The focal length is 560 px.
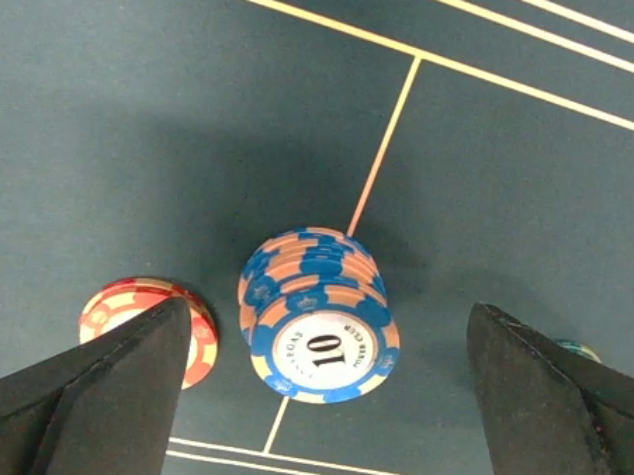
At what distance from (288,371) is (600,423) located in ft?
0.290

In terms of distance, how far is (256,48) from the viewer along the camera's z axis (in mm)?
129

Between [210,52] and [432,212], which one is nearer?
[210,52]

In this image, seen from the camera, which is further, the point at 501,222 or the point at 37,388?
the point at 501,222

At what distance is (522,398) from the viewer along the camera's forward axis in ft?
0.344

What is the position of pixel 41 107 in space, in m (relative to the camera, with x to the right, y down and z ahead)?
(-0.066, -0.031, 0.136)

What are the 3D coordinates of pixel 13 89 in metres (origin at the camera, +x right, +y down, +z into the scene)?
(-0.072, -0.035, 0.133)

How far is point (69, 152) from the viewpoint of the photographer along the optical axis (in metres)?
0.142

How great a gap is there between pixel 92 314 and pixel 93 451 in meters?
0.077

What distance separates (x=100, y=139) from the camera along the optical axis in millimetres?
140

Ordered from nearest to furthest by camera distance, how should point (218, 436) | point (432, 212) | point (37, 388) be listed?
point (37, 388)
point (432, 212)
point (218, 436)

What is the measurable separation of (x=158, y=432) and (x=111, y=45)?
0.088 meters

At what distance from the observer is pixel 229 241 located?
15.6 cm

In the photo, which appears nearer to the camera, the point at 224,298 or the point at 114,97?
the point at 114,97

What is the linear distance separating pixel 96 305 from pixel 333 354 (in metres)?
0.070

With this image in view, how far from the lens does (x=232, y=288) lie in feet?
0.540

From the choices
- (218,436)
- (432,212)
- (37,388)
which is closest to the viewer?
(37,388)

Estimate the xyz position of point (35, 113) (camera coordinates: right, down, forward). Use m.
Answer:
(-0.068, -0.030, 0.136)

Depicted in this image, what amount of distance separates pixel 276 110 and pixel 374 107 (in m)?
0.024

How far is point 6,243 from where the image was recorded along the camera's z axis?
0.155m

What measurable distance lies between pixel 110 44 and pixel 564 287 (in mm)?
142

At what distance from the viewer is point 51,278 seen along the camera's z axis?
0.161 meters

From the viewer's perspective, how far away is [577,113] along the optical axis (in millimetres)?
138
